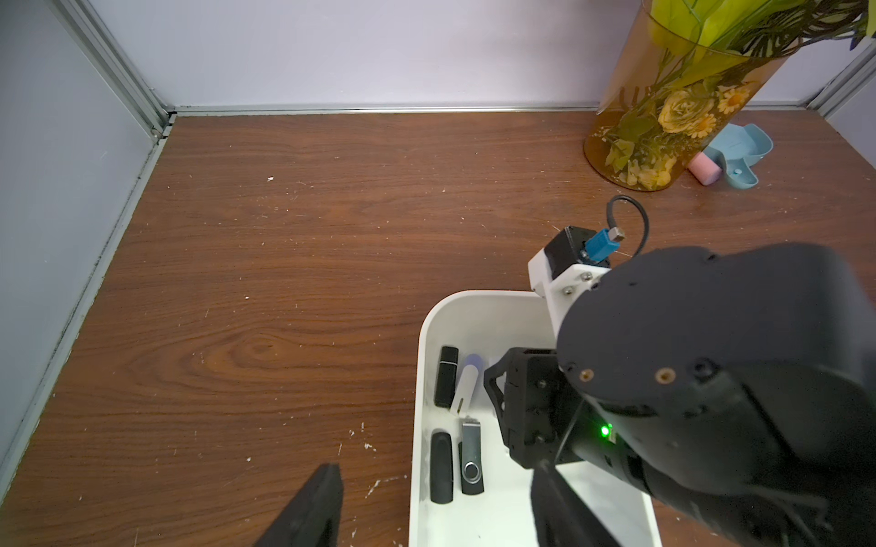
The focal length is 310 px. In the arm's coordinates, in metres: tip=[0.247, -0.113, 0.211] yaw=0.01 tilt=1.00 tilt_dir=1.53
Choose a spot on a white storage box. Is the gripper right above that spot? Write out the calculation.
White storage box: at (485, 322)
Where the gripper would land: (421, 475)
Error right in the image ≈ 0.063 m
Error up in the image ≈ 0.127 m
Image right, in the arm's axes = (cos(yaw), sin(yaw)) = (cos(0.01), sin(0.01)) = (1.000, 0.010)
Image up, in the arm's axes = (-sin(yaw), cos(yaw)) = (-0.010, 1.000)
Move = error right * image right + error up * image up = 0.063 * (1.000, 0.010) + 0.127 * (-0.010, 1.000) = (0.062, 0.128) m
New position = tip + move = (0.247, -0.113) + (0.062, 0.128) = (0.309, 0.015) m
Distance to move = sqrt(0.062^2 + 0.128^2) = 0.142 m
Lined up (within 0.02 m)? 0.142 >= 0.02, so no
